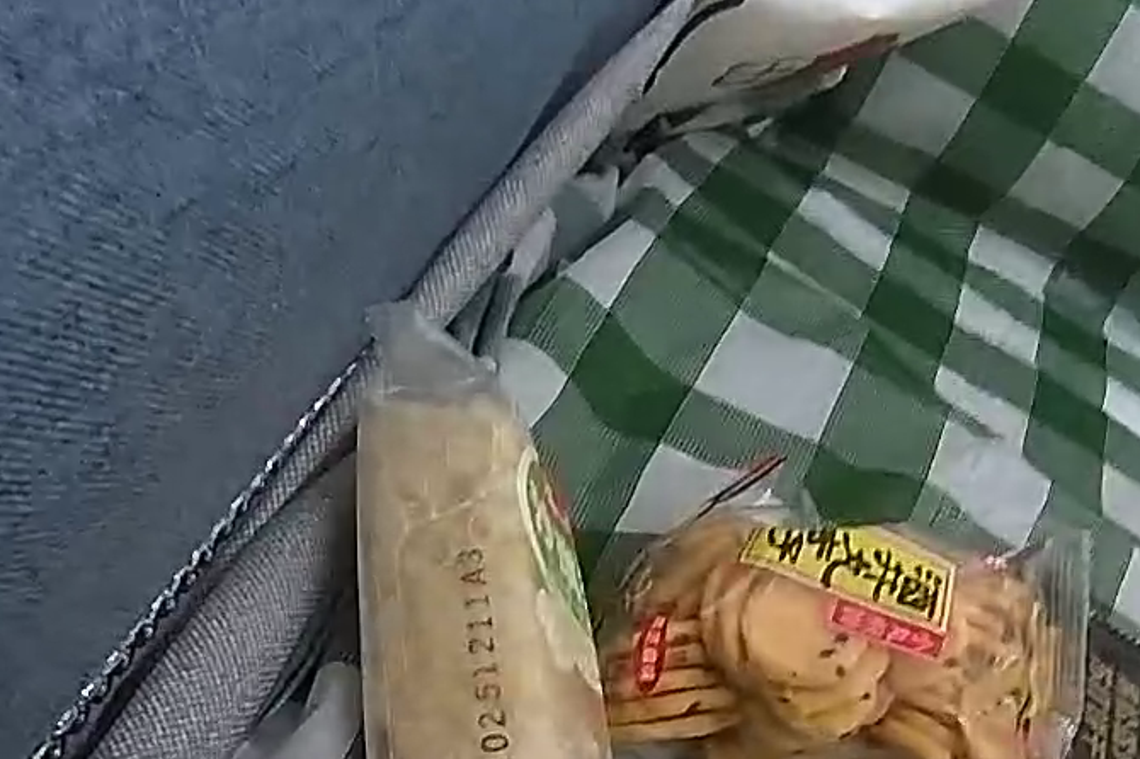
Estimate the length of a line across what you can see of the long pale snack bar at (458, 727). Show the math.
True size ≈ 3.3 cm
Edge pixels: (365, 740), (605, 709)
Apparent size = √((605 − 365)² + (740 − 709)²) = 242 px
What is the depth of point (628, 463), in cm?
28.3
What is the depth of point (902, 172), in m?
0.439
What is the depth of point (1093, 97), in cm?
38.7
